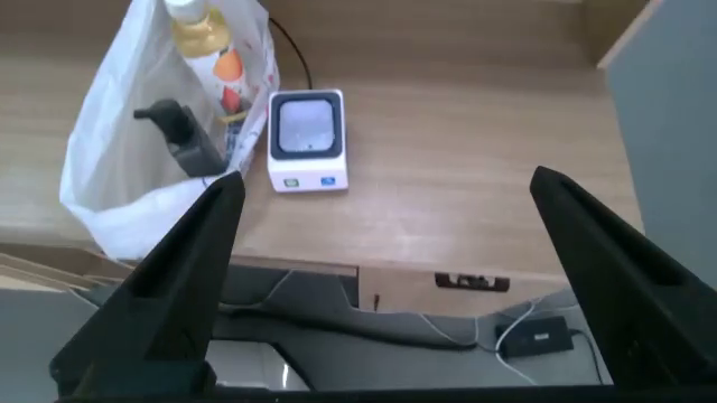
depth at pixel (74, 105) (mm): 533
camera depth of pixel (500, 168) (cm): 49.7
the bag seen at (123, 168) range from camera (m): 0.413
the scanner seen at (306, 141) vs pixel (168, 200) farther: scanner seen at (306, 141)
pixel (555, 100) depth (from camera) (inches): 21.5
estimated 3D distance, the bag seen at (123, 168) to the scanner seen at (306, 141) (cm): 21.0
